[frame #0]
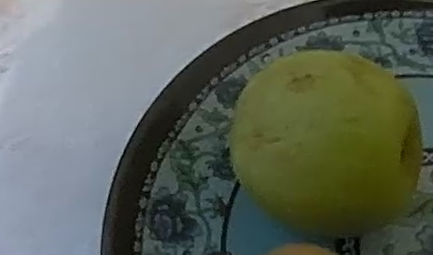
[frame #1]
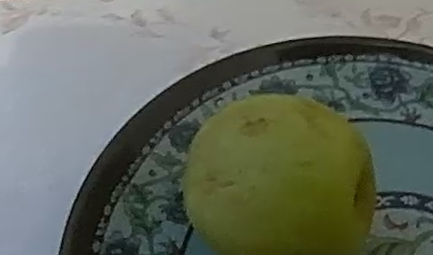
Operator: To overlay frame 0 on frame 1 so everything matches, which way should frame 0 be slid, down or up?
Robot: down
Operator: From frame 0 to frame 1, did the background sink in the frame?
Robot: yes
